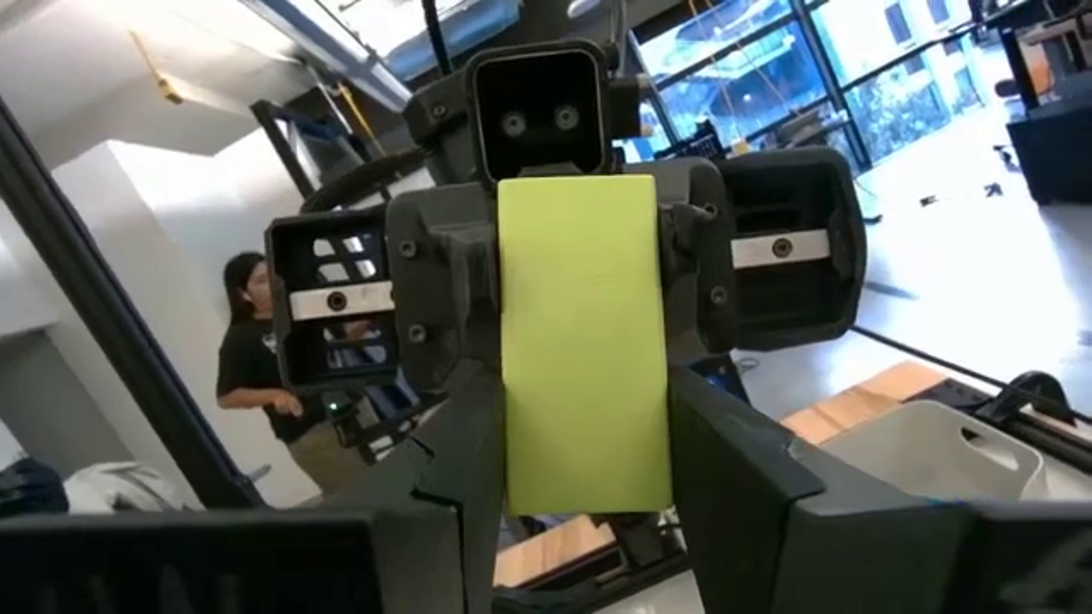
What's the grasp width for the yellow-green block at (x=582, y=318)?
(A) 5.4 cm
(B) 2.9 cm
(B)

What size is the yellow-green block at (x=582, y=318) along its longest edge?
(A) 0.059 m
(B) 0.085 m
(A)

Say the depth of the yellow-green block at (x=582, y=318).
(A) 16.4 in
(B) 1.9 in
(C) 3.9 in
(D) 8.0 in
(C)

